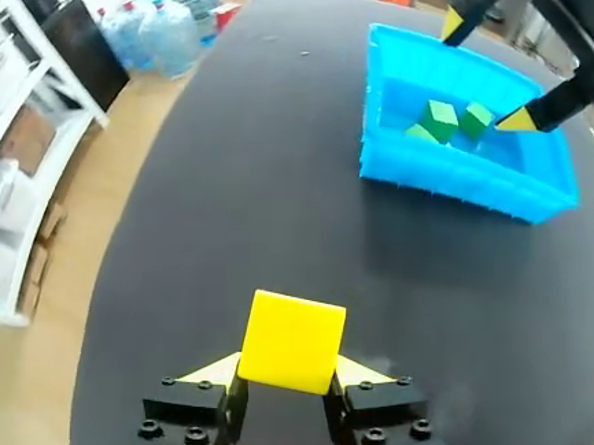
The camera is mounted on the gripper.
Suppose a gust pushed the yellow cube at (294, 334) leftward in the camera's view. Would that bring it nearer to the green cube at (441, 118) side to side?
no
A vertical line sweeps across the photo from left to right. Which does it reach last, the green cube at (441, 118) or the yellow cube at (294, 334)?
the green cube
